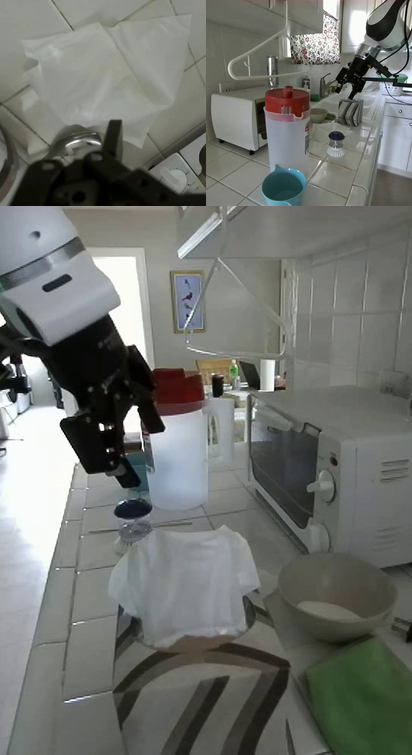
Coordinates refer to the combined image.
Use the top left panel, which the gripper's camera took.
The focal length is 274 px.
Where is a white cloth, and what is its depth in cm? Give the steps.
Pixel: (105, 76)
Opposite edges: (35, 92), (181, 79)
Apparent span = sqrt((181 - 35)^2 + (92 - 79)^2) = 147 px
True span: about 18.1 cm
Distance = focal length * true span / apparent span = 274 * 18.1 / 147 = 33.7 cm
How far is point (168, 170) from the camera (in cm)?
40.1
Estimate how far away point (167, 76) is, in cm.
35.4
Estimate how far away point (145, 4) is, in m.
0.31
